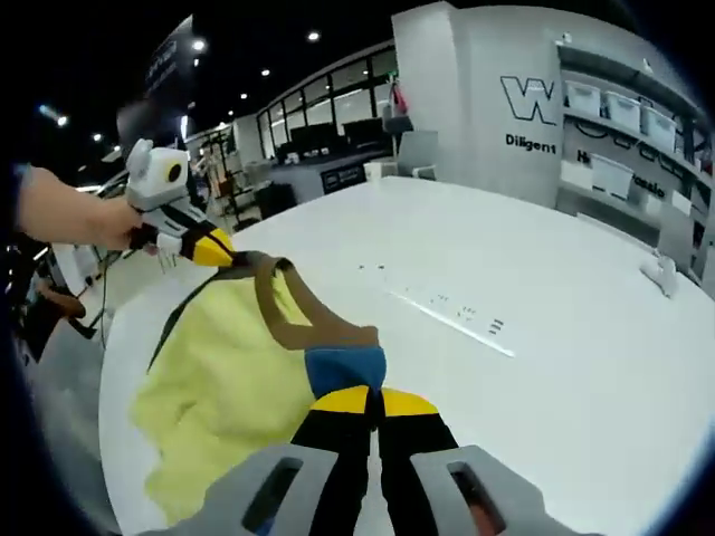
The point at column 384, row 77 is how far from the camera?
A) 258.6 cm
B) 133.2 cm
A

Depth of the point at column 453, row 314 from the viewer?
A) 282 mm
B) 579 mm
A

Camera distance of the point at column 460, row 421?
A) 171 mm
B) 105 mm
A

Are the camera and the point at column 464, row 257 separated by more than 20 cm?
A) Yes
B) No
A

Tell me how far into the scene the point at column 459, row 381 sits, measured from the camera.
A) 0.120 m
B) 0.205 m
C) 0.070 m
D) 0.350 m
B

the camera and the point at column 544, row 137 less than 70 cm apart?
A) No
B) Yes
A

